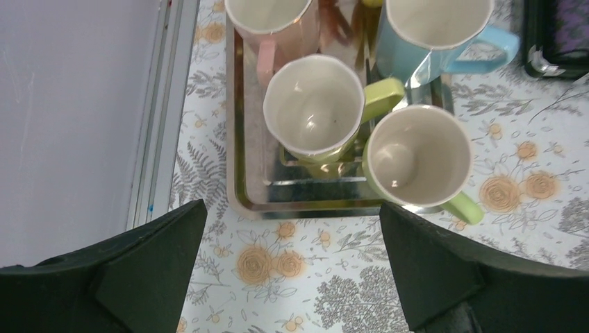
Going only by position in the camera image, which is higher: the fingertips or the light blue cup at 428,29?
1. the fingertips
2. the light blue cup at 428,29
2. the light blue cup at 428,29
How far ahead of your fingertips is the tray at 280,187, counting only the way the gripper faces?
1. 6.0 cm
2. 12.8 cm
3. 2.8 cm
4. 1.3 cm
2. 12.8 cm
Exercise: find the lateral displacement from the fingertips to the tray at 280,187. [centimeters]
1.6 cm to the left
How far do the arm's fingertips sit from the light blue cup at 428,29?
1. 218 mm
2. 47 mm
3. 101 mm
1. 218 mm
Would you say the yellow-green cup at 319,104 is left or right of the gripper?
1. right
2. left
1. right
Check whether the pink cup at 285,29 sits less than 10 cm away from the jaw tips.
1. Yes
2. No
2. No
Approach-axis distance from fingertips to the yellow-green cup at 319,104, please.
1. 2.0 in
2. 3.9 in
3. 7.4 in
3. 7.4 in
